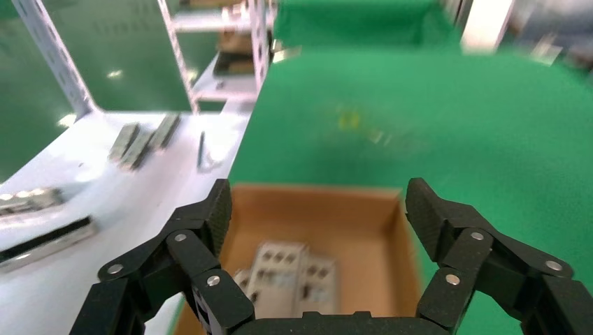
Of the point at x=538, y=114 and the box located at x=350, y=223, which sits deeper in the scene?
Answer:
the point at x=538, y=114
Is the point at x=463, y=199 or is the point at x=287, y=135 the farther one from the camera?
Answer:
the point at x=287, y=135
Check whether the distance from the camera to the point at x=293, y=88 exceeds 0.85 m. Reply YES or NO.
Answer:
NO
